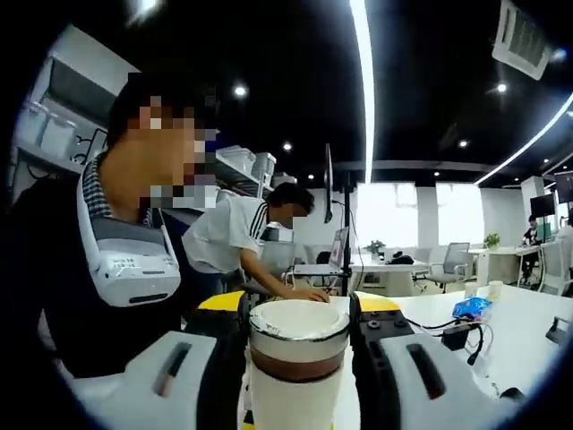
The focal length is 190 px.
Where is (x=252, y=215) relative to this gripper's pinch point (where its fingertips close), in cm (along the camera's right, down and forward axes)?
(-22.9, -3.2, 83.6)

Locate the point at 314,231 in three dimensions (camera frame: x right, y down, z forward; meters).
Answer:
(0.487, 0.512, 4.658)

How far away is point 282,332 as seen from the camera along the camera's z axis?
7.7 cm

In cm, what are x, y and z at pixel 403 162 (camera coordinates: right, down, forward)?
(239.2, -106.8, 359.8)

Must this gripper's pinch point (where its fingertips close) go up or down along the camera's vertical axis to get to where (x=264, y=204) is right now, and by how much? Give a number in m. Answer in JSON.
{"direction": "up", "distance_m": 0.089}

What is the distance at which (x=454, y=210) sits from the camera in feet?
11.516

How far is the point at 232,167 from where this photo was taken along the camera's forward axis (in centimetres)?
191.8

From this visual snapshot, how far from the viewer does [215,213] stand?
94.9 centimetres

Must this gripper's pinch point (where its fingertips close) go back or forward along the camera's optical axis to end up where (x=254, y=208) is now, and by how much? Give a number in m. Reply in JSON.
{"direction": "forward", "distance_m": 0.854}

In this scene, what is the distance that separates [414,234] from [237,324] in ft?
15.734

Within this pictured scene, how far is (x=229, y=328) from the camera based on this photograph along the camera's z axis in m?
0.067

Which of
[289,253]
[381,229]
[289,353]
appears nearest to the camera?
[289,353]

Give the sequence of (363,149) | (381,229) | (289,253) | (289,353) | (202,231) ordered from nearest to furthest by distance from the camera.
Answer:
(289,353)
(202,231)
(289,253)
(363,149)
(381,229)

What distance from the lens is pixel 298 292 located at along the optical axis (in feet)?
2.361

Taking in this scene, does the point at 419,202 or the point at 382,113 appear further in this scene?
the point at 419,202

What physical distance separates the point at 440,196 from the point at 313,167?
3.369 metres

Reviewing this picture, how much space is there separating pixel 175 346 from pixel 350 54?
7.982ft

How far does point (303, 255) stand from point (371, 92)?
2269 mm

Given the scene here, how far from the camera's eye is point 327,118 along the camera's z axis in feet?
9.021

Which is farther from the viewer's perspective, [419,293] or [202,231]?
[419,293]

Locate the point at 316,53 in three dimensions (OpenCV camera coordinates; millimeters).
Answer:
(242, -1781, 1577)

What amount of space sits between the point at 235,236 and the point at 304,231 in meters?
3.903

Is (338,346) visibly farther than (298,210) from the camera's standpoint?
No

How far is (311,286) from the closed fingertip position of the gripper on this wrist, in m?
2.170

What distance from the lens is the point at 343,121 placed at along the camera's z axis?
2.763 meters

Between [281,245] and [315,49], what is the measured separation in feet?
7.618

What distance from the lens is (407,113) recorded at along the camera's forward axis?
225.5 centimetres
